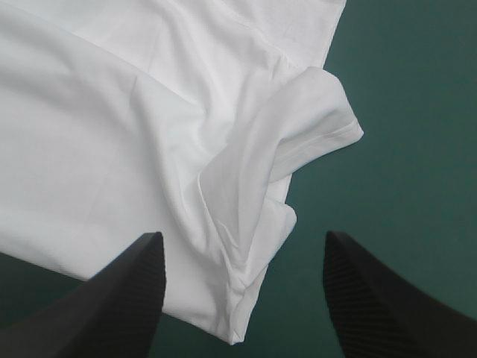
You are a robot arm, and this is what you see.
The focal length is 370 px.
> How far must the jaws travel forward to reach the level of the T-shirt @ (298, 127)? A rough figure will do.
approx. 18 cm
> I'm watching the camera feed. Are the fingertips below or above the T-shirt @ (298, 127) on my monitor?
below
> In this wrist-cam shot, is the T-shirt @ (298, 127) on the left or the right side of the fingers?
right
